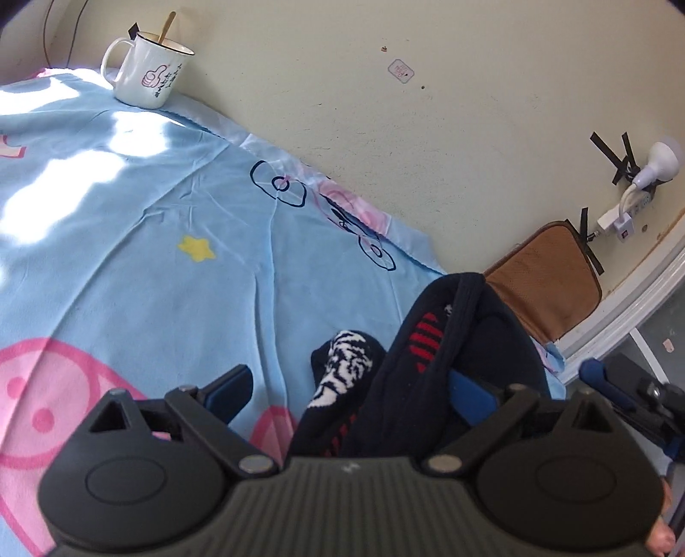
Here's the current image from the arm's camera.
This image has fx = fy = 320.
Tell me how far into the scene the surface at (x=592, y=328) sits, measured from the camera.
0.652 m.
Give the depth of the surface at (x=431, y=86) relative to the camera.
0.364 m.
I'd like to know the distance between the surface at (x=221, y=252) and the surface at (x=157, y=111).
0.261 m.
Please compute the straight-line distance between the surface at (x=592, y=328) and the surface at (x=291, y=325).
0.804 m.
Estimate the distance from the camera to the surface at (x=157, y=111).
0.297 m.
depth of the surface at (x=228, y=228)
0.239 m.
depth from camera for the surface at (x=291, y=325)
0.216 m.
